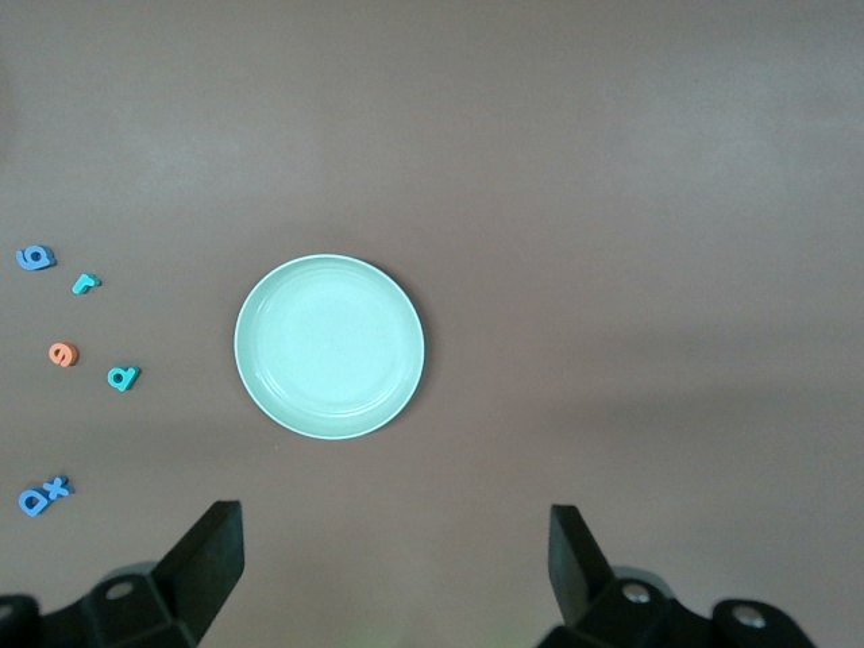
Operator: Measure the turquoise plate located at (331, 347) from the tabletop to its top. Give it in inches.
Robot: 0.8
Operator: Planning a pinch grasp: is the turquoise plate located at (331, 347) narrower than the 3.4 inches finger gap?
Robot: no
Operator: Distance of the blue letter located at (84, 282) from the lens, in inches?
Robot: 21.9
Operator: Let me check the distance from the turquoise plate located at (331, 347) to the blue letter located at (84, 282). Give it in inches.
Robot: 10.8
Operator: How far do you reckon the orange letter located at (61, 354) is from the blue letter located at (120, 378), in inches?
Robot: 2.7
